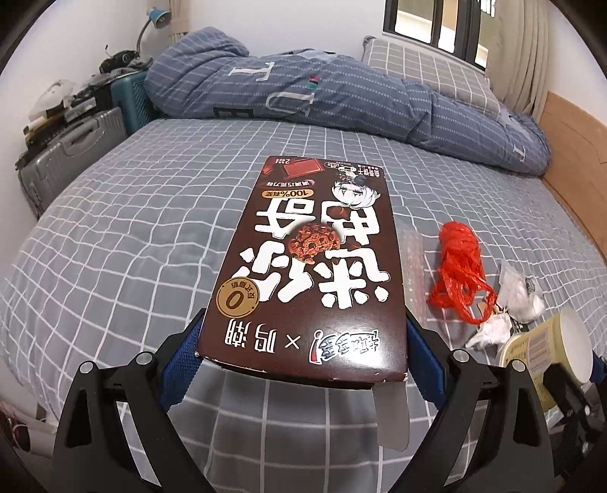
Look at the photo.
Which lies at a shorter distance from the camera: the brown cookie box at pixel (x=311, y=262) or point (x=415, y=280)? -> brown cookie box at pixel (x=311, y=262)
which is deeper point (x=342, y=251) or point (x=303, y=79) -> point (x=303, y=79)
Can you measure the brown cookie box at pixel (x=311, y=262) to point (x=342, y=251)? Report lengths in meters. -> 0.017
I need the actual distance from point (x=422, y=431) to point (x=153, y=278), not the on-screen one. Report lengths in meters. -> 0.312
